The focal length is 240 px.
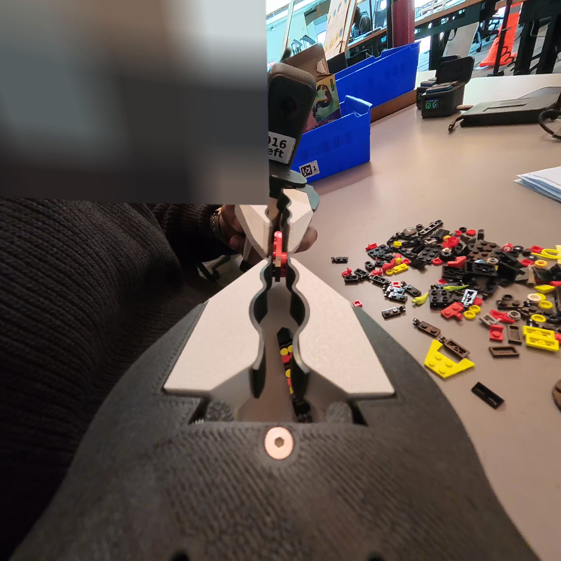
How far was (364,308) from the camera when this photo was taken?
0.256 m

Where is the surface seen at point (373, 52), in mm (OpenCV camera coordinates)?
(1393, -3402, 3511)

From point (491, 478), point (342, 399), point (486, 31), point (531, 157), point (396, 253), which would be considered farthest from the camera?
point (486, 31)

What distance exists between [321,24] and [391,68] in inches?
218.61

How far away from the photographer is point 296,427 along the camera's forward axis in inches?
2.08

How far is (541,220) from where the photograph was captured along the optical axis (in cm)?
25.5

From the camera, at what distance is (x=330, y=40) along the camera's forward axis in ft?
3.490

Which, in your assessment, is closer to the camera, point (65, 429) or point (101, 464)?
point (101, 464)

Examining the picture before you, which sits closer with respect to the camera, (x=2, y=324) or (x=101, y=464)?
(x=101, y=464)

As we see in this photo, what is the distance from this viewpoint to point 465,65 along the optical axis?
0.502m

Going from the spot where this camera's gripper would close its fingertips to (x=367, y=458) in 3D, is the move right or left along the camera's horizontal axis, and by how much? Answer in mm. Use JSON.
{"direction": "right", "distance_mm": 18}

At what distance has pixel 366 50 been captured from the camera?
3.484 m

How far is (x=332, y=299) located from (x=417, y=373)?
39 mm

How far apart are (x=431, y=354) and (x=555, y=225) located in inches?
8.04

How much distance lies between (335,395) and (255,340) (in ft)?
0.098

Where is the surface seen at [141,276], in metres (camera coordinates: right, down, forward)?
(-0.139, -0.004, 0.235)

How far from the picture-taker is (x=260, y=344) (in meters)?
0.078

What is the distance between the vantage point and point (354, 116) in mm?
453

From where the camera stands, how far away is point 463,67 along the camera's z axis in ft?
1.656

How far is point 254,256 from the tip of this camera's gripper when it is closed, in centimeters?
9.5

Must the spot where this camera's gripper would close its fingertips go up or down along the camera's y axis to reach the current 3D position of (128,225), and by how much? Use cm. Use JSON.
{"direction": "up", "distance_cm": 4.1}

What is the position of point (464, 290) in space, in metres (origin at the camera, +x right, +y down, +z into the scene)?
(0.177, 0.009, 0.226)

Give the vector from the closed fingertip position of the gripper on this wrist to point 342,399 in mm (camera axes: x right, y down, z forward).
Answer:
(17, 47, -89)

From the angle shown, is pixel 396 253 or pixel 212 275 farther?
pixel 212 275

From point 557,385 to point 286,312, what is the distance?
22.4cm

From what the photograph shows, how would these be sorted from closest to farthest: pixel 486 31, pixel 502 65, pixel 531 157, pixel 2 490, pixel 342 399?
1. pixel 342 399
2. pixel 2 490
3. pixel 531 157
4. pixel 502 65
5. pixel 486 31

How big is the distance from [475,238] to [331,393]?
0.291 m
